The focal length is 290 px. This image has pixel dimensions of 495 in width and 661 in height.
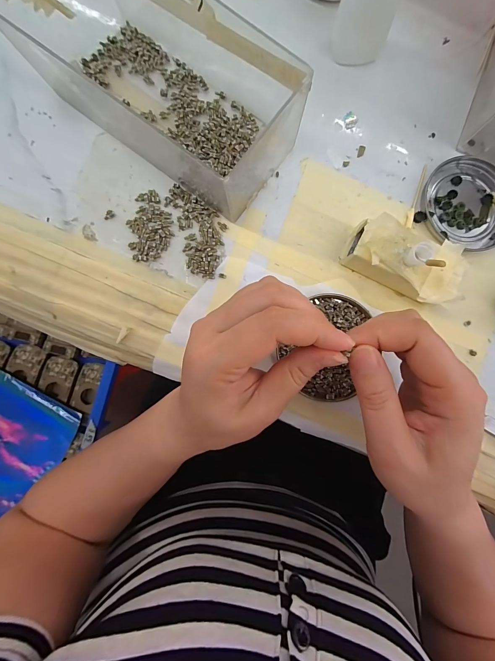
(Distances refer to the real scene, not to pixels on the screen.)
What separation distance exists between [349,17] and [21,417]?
646 mm

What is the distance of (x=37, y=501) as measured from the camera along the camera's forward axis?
279 mm

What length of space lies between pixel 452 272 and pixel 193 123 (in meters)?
0.23

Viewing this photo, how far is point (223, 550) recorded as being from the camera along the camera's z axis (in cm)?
22.3

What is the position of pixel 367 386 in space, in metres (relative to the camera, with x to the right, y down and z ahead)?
(0.063, 0.027, 0.148)

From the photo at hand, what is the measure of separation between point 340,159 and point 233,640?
32.7cm

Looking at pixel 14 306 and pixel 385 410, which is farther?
pixel 14 306

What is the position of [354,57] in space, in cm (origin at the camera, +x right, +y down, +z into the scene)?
(9.1, -23.3, 21.9)

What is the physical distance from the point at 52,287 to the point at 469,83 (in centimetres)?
38.6

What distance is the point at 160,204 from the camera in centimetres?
23.1

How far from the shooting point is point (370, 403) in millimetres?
148

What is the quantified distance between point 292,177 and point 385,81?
12.2cm

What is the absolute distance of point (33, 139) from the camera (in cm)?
23.8

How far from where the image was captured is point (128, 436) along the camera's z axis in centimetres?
23.7

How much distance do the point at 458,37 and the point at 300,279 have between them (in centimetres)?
26.5

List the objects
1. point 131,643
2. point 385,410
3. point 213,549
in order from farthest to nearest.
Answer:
point 213,549 > point 131,643 > point 385,410

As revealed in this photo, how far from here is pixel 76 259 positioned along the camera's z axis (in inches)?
9.07

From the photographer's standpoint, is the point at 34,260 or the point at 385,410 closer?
the point at 385,410

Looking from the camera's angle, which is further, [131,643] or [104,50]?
[104,50]

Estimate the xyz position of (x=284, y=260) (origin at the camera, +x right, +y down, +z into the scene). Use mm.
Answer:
(32, -59, 229)

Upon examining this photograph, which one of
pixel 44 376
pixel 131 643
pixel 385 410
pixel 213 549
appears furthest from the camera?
pixel 44 376

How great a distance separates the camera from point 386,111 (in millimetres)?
225

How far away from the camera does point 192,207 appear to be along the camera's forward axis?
0.23 m
